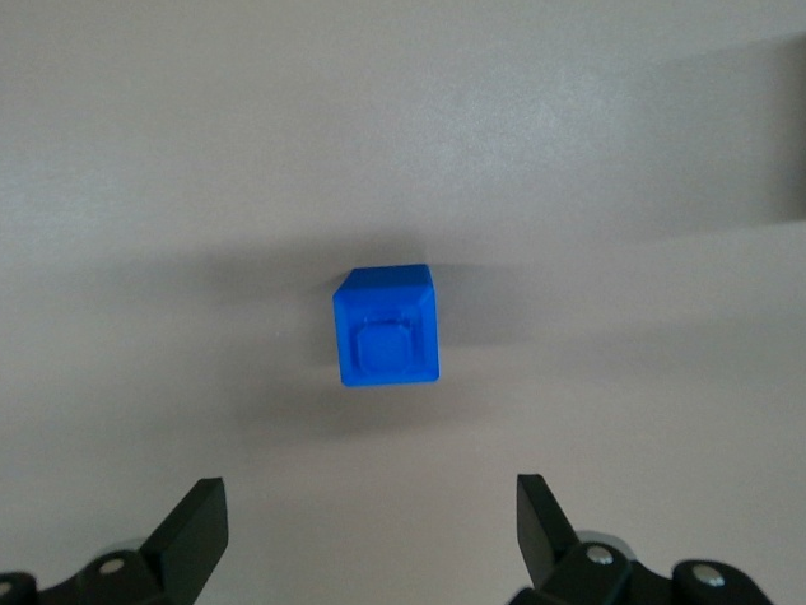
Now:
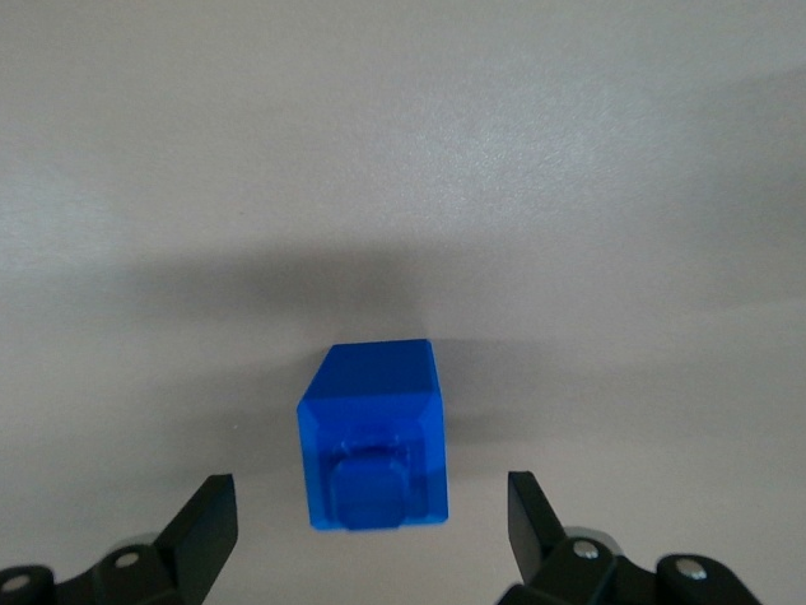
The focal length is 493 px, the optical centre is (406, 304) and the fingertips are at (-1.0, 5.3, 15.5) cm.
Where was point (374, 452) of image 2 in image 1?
[387, 322]
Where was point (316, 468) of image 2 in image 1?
[346, 336]
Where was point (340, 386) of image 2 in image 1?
[362, 284]
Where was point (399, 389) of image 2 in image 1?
[404, 285]
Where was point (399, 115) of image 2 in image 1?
[404, 89]
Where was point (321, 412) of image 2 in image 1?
[349, 299]
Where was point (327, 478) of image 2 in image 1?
[355, 339]
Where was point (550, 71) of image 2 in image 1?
[521, 54]
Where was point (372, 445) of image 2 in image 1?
[386, 319]
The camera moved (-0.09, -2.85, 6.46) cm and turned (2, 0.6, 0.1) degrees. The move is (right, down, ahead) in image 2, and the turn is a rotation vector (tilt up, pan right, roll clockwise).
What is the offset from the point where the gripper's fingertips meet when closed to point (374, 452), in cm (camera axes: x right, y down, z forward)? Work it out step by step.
Match in image 1: (387, 322)
Lens distortion: small
Corrected for the turn = (387, 322) rotated by (-2, -0.6, -0.1) degrees = (382, 339)
Shift in y = 339 - 452 = -113 px
Pixels from centre = 339 - 304 = 35 px
Depth = (focal length * move down - pixels from centre * move ahead) / shift = (493 * (-2.85) - 35 * 6.46) / (-113) = (-1405.05 - 226.1) / (-113) = -1631.15 / (-113) = 14.4 cm
Right of the camera = (x - centre x) * depth / focal length = (374 - 406) * 14.4 / 493 = -0.9 cm
Down from the camera = (y - centre y) * depth / focal length = (452 - 304) * 14.4 / 493 = 4.3 cm
Offset = (right, down, depth) - fingertips = (-0.9, 4.3, 14.4) - (-1.0, 5.3, 15.5) = (0.1, -1.0, -1.1) cm
Between the fingers? maybe
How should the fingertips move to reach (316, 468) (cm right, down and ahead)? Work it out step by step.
Match in image 1: (346, 336)
Lens distortion: small
Corrected for the turn = (346, 336) rotated by (-2, -0.6, -0.1) degrees = (341, 353)
Shift in y = 353 - 468 = -115 px
Pixels from centre = 353 - 304 = 49 px
Depth = (focal length * move down - pixels from centre * move ahead) / shift = (493 * (-2.85) - 49 * 6.46) / (-115) = (-1405.05 - 316.54) / (-115) = -1721.59 / (-115) = 15.0 cm
Right of the camera = (x - centre x) * depth / focal length = (316 - 406) * 15.0 / 493 = -2.7 cm
Down from the camera = (y - centre y) * depth / focal length = (468 - 304) * 15.0 / 493 = 5.0 cm
Offset = (right, down, depth) - fingertips = (-2.7, 5.0, 15.0) - (-1.0, 5.3, 15.5) = (-1.7, -0.3, -0.5) cm
Between the fingers? yes
